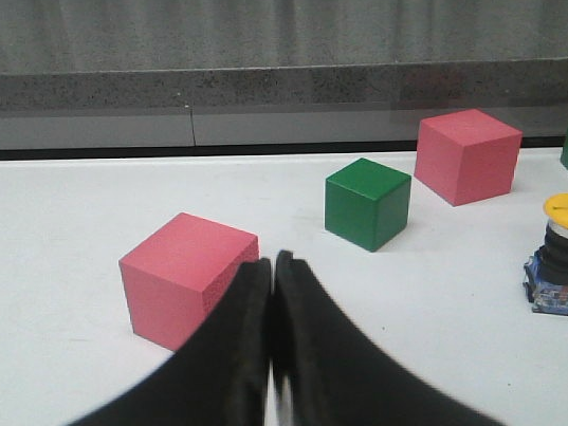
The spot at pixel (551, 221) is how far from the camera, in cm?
32.6cm
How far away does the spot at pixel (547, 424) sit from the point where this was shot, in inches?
11.2in
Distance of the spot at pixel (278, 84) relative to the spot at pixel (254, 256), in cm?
23.4cm
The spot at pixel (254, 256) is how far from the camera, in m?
0.329m
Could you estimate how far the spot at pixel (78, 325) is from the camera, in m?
0.351m
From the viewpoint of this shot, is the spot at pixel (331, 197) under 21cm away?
no
